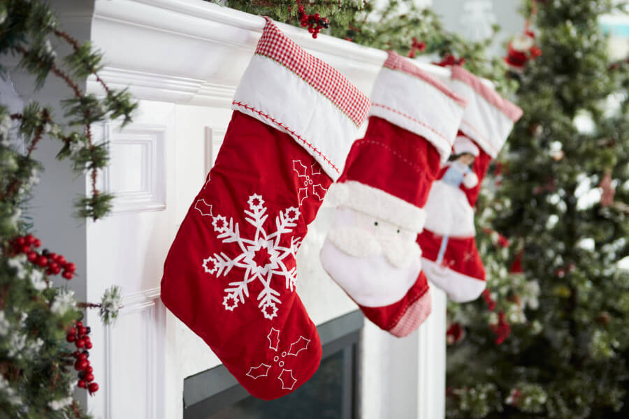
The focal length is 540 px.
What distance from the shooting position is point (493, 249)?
7.68 feet

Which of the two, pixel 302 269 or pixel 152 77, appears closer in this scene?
pixel 152 77

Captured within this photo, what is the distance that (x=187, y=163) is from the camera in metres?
1.01

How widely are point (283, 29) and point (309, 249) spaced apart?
625mm

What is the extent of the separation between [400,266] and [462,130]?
0.53m

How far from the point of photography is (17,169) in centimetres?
60

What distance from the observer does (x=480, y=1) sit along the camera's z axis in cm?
211

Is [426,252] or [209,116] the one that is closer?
[209,116]

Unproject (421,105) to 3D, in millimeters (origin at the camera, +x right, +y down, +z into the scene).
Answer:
(247, -239, 1252)

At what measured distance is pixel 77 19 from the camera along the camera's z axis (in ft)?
2.30

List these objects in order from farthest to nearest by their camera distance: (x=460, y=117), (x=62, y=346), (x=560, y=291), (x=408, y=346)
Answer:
(x=560, y=291), (x=408, y=346), (x=460, y=117), (x=62, y=346)

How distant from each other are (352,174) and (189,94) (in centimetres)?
46

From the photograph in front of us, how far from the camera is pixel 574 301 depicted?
105 inches

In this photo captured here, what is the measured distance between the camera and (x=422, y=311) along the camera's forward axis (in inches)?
51.5

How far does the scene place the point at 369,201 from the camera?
1.22 meters

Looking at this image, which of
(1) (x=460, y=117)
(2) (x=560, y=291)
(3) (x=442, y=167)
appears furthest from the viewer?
(2) (x=560, y=291)

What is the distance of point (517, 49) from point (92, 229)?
2.32 m

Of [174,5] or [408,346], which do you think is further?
[408,346]

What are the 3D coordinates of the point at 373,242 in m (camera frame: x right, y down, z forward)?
(0.13, 0.07, 1.21)

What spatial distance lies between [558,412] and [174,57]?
2.42 m

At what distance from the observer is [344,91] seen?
3.17 ft

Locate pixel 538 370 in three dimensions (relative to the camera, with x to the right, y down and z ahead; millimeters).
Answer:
(1114, 801, 2709)

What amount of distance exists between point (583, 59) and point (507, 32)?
0.79 m
